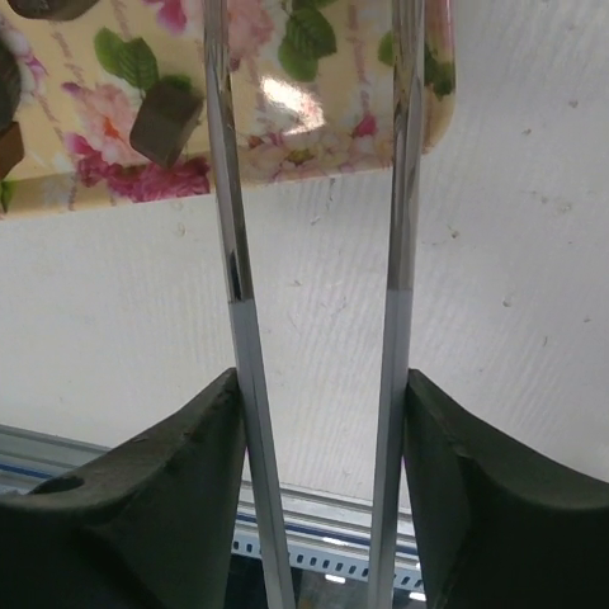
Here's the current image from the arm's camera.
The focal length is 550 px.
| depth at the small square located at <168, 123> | 7.1 inches |
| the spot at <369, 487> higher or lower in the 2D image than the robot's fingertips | lower |
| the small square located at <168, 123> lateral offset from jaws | left 2.0 inches |
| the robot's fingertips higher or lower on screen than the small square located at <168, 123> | lower |
